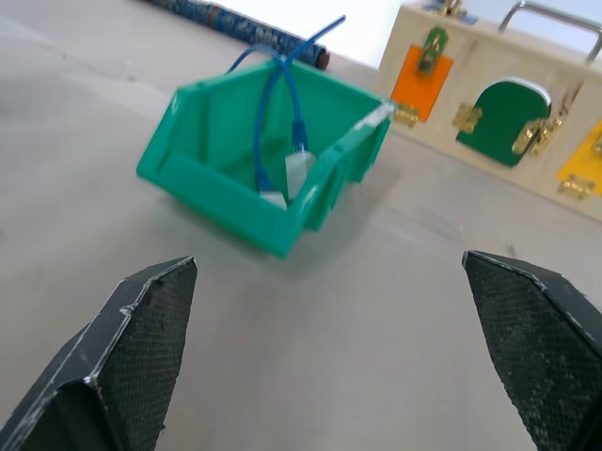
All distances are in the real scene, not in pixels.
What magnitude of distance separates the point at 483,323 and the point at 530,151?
0.39 meters

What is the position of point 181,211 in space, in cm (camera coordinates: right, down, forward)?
(-8.2, -1.0, 26.4)

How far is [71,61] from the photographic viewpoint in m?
0.42

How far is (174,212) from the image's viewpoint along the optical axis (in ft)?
0.86

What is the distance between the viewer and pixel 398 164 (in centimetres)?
40.1

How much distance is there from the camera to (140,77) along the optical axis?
42.8cm

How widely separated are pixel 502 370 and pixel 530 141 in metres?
0.39

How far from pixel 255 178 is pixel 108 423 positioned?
0.812ft

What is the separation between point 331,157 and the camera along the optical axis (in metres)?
0.22

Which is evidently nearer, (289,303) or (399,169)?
(289,303)

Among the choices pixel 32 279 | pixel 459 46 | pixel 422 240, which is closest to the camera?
pixel 32 279

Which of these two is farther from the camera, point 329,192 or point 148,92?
point 148,92

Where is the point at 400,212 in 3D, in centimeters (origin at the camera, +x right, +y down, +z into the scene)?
(9.2, -1.1, 32.7)

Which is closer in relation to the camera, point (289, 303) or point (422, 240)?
point (289, 303)

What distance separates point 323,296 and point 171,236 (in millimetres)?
107

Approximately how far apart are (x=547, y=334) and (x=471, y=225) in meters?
0.29

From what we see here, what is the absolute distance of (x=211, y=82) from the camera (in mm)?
254

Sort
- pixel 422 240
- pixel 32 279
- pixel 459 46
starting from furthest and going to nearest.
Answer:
pixel 459 46 > pixel 422 240 > pixel 32 279

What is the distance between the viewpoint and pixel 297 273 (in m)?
0.24

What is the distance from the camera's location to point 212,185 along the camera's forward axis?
0.24 metres

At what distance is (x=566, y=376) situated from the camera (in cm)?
6.4

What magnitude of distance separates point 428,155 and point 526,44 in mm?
140

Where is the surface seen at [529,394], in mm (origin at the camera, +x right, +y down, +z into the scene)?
(47, 34, 74)
